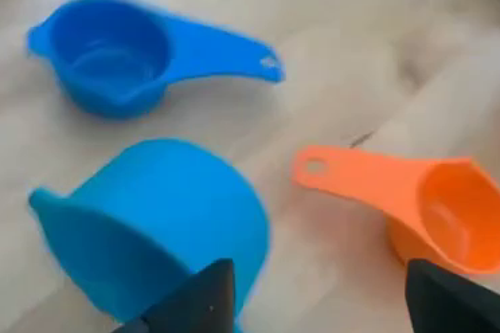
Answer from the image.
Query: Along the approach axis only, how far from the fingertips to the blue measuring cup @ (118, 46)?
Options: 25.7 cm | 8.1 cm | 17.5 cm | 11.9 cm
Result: 17.5 cm
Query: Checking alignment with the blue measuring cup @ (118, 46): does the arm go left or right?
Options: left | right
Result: left
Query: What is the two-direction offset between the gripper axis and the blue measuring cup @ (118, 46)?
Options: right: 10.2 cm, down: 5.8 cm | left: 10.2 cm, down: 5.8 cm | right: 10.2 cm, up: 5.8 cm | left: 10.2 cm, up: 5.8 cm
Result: left: 10.2 cm, up: 5.8 cm
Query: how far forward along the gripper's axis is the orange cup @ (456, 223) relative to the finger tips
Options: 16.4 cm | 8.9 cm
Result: 16.4 cm
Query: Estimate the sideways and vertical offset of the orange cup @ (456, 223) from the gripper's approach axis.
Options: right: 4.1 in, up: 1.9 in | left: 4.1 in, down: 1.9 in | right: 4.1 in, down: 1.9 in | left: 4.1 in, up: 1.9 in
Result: right: 4.1 in, down: 1.9 in
